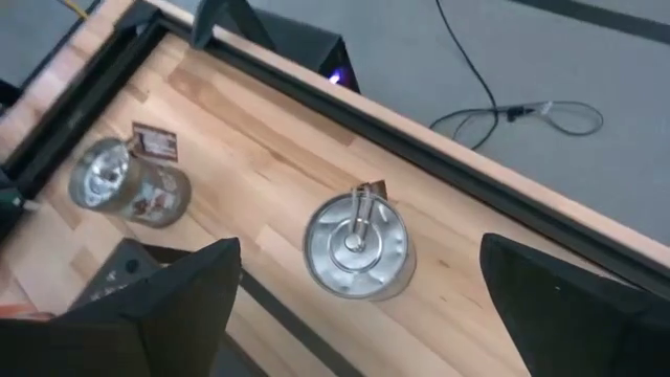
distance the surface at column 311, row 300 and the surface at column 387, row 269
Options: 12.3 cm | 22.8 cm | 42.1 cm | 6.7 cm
12.3 cm
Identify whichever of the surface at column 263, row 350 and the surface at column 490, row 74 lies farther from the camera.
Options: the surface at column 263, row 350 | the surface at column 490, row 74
the surface at column 490, row 74
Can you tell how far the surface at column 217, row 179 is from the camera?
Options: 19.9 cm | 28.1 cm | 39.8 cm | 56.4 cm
39.8 cm
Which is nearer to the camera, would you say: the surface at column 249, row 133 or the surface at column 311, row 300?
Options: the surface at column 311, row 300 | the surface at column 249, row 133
the surface at column 311, row 300
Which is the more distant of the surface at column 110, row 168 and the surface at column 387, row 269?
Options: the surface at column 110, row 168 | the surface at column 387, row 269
the surface at column 110, row 168
